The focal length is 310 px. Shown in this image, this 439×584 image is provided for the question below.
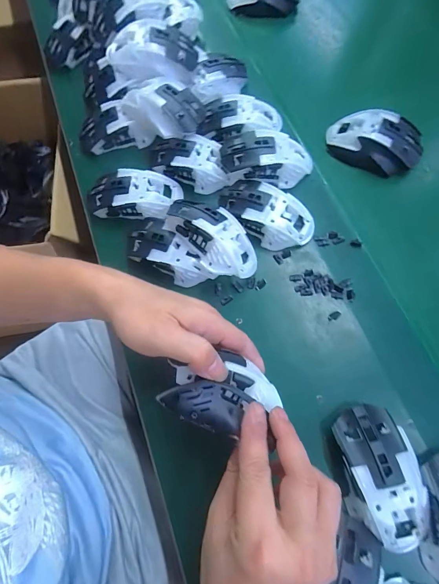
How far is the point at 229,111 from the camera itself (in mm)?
395

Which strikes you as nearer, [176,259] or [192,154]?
[176,259]

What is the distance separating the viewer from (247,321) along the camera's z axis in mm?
348

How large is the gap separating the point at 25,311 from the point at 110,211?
0.159 metres

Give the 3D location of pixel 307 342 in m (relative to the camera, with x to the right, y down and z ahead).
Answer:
(0.095, 0.055, 0.336)

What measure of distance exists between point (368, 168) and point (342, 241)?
0.388ft

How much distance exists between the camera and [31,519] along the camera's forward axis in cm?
26.9

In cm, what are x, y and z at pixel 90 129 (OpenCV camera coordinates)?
(-17.4, -22.0, 42.2)

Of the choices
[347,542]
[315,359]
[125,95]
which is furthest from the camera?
[125,95]

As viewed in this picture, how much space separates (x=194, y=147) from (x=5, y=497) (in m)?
0.399

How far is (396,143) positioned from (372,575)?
44.2cm

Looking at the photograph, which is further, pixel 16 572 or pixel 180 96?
pixel 180 96

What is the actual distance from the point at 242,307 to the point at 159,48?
343mm

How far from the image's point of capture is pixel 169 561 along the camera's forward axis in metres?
0.361

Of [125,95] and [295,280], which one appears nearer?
[295,280]

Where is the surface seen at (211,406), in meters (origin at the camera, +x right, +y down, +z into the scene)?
(-0.006, 0.086, 0.233)

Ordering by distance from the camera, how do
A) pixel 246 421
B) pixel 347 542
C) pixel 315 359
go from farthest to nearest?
pixel 315 359, pixel 347 542, pixel 246 421

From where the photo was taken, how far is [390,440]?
27.8 centimetres

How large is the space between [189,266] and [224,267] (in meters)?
0.040

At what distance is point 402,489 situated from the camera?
0.261 metres

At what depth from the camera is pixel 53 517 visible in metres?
0.283

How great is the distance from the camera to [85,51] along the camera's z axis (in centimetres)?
48.4

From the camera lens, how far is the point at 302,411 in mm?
314
